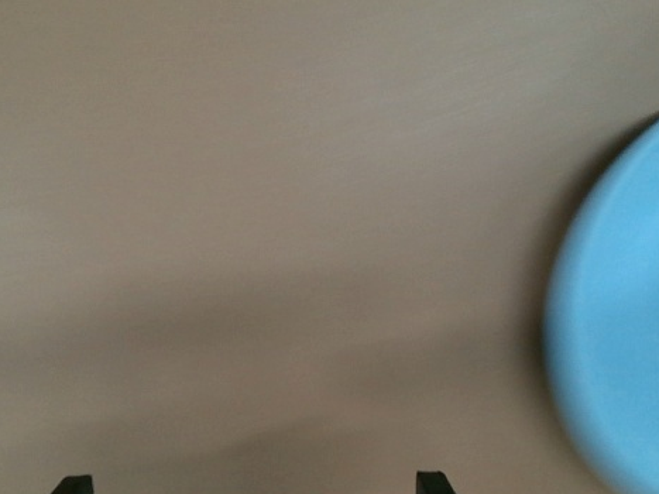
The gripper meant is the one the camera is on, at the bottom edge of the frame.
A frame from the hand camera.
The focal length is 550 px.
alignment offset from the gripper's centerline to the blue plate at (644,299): Right 0.166 metres, up 0.044 metres.
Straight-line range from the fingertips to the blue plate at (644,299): 0.188 metres.
